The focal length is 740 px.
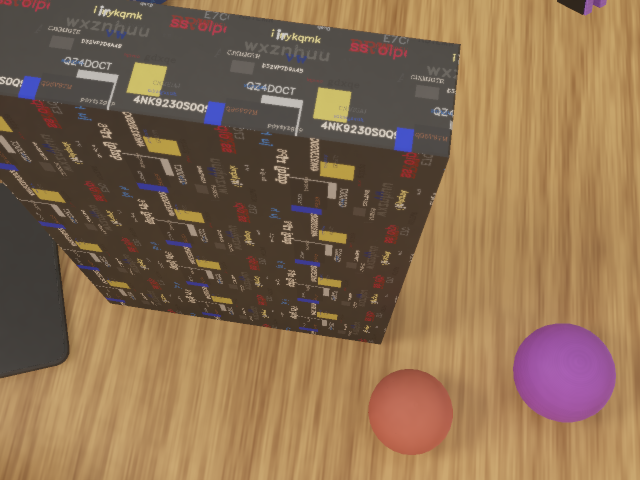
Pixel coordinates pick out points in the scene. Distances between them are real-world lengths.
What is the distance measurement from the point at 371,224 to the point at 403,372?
0.184 metres

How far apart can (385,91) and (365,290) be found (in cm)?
17.4

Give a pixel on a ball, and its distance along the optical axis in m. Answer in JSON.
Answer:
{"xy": [564, 372], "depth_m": 0.477}

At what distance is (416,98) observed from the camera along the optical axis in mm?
282

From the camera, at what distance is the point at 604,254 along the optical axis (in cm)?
57.6

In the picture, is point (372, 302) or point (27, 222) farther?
point (27, 222)

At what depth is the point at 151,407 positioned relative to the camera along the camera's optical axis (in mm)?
530

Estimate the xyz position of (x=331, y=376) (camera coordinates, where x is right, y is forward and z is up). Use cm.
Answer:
(0.8, 53.9, -9.9)

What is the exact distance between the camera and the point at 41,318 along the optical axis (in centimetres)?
54.5

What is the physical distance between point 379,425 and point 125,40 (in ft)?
0.990

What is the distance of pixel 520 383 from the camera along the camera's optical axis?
50.0cm

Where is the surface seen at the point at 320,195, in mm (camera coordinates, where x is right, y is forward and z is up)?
(0, 322, 19)

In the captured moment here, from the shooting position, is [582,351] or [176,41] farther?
[582,351]

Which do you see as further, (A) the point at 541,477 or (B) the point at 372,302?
(A) the point at 541,477

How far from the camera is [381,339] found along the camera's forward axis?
0.533 m

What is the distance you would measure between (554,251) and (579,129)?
0.113 metres

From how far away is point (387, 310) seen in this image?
0.465 metres

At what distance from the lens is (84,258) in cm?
46.1
